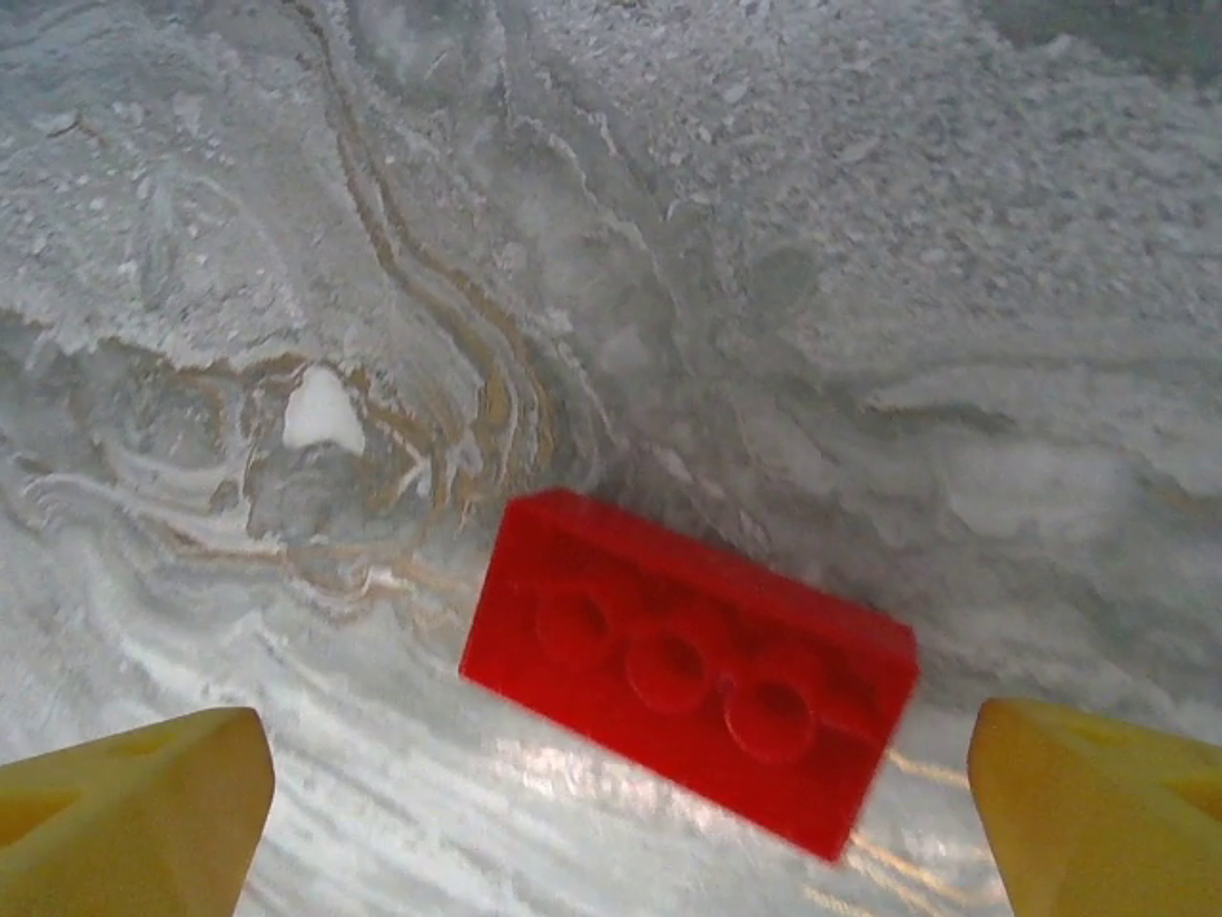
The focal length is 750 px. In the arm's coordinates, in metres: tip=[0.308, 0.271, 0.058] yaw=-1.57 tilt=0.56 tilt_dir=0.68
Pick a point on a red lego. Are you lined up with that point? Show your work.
Red lego: at (688, 667)
Going straight down, the gripper lands at: (667, 696)
Offset right in the image ~ 0.003 m
Offset up in the image ~ 0.004 m
Image right, in the arm's axes = (cos(yaw), sin(yaw)) = (cos(-1.57), sin(-1.57)) = (0.001, -1.000)
Image up, in the arm's axes = (-sin(yaw), cos(yaw)) = (1.000, 0.001)
Move = offset right * image right + offset up * image up = 0.003 * (0.001, -1.000) + 0.004 * (1.000, 0.001) = (0.004, -0.003) m
Target = tip + move = (0.308, 0.271) + (0.004, -0.003) = (0.312, 0.268) m
Distance to move = sqrt(0.004**2 + (-0.003)**2) = 0.005 m
Lined up (within 0.02 m)? 0.005 < 0.02, so yes
